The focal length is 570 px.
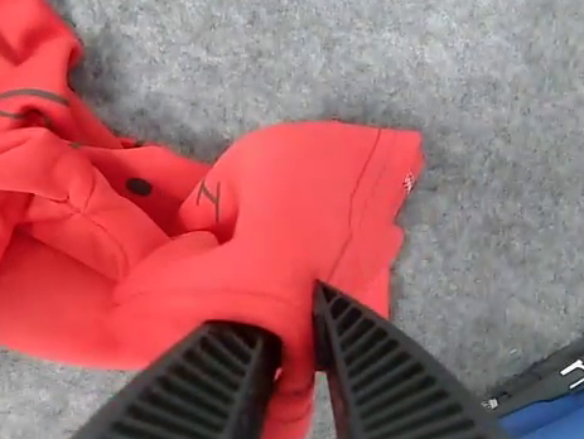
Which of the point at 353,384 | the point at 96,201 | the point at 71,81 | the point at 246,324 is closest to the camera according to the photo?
the point at 353,384

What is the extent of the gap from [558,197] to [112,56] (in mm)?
225

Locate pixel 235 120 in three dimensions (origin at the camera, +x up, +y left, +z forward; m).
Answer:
(0.045, 0.026, 0.261)

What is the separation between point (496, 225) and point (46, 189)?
0.202m

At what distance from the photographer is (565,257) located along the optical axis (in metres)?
0.286

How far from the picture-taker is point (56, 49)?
0.739ft

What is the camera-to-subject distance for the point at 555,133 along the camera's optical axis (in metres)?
0.280

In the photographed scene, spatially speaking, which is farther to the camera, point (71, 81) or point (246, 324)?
point (71, 81)

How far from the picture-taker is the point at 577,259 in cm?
28.7

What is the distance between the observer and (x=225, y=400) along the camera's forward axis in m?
0.099

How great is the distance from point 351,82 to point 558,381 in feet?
0.577

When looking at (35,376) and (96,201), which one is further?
(35,376)

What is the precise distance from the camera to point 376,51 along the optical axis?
0.871 feet

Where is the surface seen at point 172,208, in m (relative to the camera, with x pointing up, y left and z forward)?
(0.004, 0.046, 0.223)

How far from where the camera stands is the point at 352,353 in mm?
107

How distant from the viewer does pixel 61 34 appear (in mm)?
241

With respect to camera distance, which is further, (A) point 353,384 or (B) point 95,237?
(B) point 95,237

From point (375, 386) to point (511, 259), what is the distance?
0.689 feet

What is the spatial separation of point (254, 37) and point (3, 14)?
3.91 inches

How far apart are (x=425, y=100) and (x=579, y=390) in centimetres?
16.1

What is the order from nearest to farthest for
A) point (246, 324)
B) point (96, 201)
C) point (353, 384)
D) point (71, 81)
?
point (353, 384), point (246, 324), point (96, 201), point (71, 81)

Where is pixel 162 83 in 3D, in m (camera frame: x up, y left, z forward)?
(0.060, 0.057, 0.256)

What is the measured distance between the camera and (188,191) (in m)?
0.225
